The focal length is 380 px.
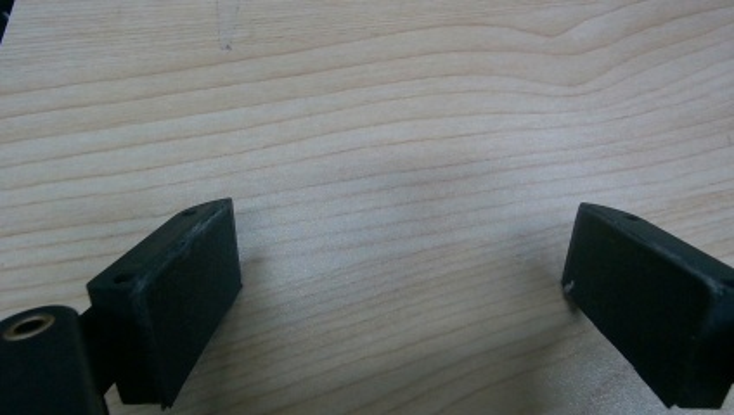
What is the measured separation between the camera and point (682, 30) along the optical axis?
0.468ft

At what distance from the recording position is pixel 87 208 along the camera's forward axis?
113 millimetres

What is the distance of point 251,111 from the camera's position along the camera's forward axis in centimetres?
12.8

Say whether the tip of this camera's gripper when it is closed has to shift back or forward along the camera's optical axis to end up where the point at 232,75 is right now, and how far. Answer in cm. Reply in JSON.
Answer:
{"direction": "forward", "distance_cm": 2.0}

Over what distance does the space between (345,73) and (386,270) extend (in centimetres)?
7.3

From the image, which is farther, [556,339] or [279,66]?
[279,66]

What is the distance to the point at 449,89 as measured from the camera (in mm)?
135

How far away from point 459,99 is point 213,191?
0.089 metres

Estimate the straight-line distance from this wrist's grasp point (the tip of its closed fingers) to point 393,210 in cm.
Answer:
0.8

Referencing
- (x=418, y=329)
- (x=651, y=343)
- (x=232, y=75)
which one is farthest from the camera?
(x=232, y=75)

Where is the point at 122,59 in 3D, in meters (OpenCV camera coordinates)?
(-0.090, -0.054, 0.136)

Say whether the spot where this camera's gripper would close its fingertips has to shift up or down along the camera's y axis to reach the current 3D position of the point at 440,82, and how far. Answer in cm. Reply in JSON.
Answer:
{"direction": "up", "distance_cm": 5.3}

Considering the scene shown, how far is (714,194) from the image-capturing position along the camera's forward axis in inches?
4.91

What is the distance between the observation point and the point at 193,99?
129mm

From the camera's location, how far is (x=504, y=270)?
0.112m

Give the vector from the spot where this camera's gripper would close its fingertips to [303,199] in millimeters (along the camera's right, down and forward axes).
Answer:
(-29, -10, 4)

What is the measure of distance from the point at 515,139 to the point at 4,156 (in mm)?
167

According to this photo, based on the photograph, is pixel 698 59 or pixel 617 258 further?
pixel 698 59

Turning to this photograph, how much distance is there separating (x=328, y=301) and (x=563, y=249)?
7.4 centimetres

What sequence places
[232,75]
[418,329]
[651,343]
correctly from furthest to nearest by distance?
[232,75] > [418,329] > [651,343]

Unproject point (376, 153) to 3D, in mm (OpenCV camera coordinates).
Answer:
(3, -18, 124)

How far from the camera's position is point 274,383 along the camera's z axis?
0.323 feet

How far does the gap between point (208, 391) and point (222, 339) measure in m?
0.013

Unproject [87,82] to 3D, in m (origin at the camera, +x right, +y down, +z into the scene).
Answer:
(-0.099, -0.044, 0.132)

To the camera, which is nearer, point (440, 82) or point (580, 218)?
point (580, 218)

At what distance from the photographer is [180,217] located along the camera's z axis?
82 mm
